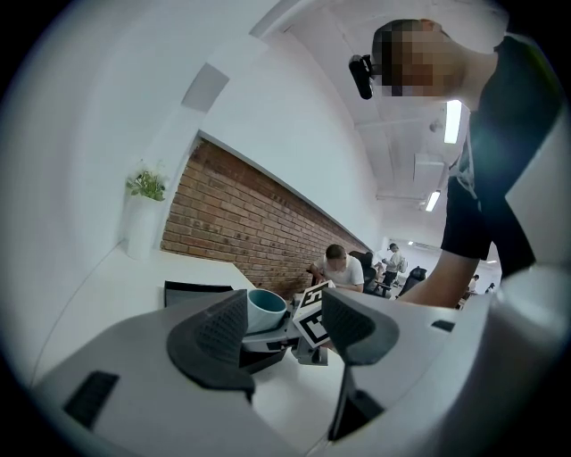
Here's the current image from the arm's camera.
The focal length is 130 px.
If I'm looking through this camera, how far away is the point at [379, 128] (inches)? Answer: 60.9 in
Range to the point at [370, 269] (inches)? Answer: 51.2 in
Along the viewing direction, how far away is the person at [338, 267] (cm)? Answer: 110.4 cm
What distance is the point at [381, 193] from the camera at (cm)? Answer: 315.7 cm
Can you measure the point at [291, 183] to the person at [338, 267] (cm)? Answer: 82.2 cm
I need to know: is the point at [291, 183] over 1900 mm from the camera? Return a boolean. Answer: False
